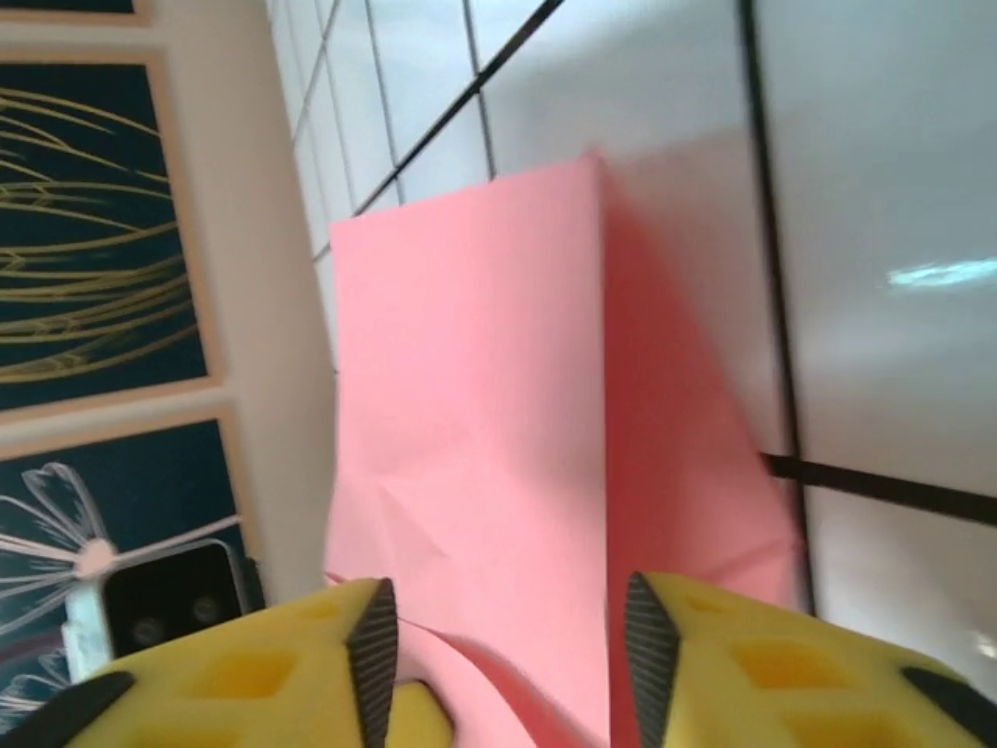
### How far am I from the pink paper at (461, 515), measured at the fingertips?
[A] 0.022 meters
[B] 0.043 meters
[B] 0.043 meters

